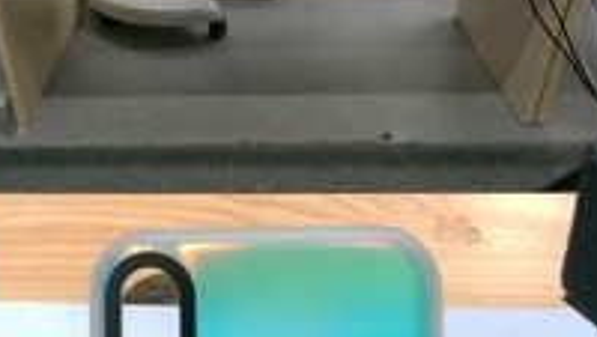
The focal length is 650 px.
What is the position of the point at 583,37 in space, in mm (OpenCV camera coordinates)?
(646, -304, 1555)

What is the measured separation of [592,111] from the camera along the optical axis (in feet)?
5.281

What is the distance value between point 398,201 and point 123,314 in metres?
0.249

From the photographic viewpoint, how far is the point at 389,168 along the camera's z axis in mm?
1403

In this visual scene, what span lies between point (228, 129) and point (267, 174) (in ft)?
0.610

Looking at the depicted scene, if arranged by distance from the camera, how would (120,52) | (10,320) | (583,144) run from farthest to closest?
(120,52) → (583,144) → (10,320)

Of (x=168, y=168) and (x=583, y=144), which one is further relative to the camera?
(x=583, y=144)

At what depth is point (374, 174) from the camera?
1389 mm

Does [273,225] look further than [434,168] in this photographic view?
No

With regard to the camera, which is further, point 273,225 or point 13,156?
point 13,156

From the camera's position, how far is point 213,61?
1.748 metres

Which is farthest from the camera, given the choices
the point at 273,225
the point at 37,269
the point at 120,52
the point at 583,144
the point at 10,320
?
the point at 120,52

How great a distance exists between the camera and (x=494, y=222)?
14.08 inches

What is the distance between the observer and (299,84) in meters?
1.656

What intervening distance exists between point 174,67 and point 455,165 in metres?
0.769

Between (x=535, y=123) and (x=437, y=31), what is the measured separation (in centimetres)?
49.3

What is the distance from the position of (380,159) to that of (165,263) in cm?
130.5

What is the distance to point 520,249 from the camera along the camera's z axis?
0.342m

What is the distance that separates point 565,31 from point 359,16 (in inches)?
28.64

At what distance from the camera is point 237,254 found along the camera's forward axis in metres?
0.137

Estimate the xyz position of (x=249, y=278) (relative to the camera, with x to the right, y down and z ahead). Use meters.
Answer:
(-0.011, 0.023, 0.138)

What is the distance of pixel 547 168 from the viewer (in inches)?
56.12

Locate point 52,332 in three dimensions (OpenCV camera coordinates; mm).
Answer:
(-104, 69, 266)
